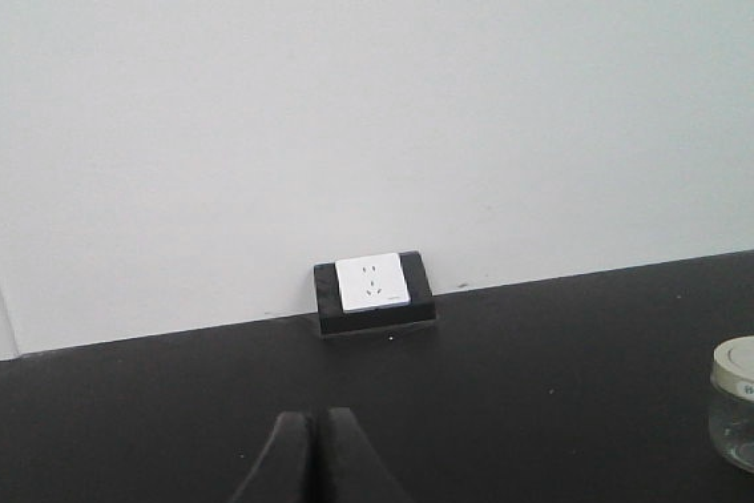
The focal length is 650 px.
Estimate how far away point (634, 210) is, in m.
0.87
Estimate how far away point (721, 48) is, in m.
0.81
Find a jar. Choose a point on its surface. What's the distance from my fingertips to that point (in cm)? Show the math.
Where the fingertips would meet: at (315, 448), depth ≈ 12.0 cm
Jar: at (734, 401), depth ≈ 45.1 cm
Forward = object depth - fingertip depth = 45.1 - 12.0 = 33.1 cm
Right of the fingertips ≈ 29.0 cm
Down from the fingertips ≈ 5.0 cm
Straight-line distance = √(forward² + right² + down²) = √(33.1² + 29.0² + 5.0²) = 44.3 cm
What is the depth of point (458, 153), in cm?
83.7
